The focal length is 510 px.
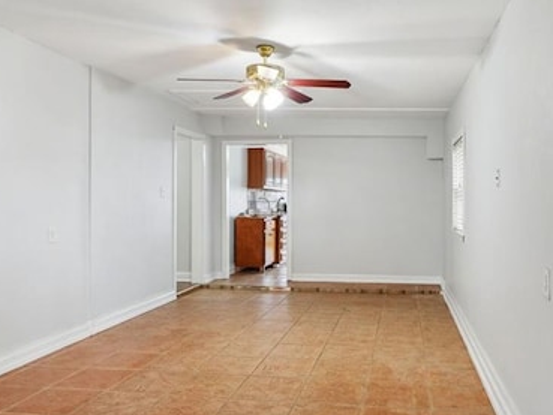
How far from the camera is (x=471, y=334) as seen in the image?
4.07 m

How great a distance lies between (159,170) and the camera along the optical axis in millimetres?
5759

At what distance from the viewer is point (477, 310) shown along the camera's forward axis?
3876mm

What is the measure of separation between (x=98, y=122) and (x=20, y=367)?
2.12 metres

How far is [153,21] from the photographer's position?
132 inches

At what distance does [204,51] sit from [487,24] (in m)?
2.08

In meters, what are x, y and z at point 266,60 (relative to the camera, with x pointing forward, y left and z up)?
(3.91, 0.07, 1.13)

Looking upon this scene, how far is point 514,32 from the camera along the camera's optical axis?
8.61 feet

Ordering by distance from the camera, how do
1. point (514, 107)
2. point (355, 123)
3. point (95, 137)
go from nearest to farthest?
point (514, 107), point (95, 137), point (355, 123)

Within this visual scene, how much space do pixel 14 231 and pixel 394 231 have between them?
4.96 m

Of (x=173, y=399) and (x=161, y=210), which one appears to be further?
(x=161, y=210)

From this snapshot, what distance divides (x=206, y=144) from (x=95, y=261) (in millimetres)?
2952

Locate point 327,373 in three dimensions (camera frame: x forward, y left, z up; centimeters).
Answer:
(354, -36, -115)

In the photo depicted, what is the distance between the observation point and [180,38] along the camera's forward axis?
368cm

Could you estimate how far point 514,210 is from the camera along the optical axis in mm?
2593

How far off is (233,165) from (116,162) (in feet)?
11.4

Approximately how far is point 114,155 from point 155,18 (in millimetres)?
1939

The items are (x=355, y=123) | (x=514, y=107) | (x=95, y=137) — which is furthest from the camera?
(x=355, y=123)

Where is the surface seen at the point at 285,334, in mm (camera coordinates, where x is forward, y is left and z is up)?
(4599, -89, -1141)

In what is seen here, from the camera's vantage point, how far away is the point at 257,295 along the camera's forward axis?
21.2 ft

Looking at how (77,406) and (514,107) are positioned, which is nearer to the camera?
(514,107)

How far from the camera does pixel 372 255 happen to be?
7.31 meters

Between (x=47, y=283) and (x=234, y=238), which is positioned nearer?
(x=47, y=283)
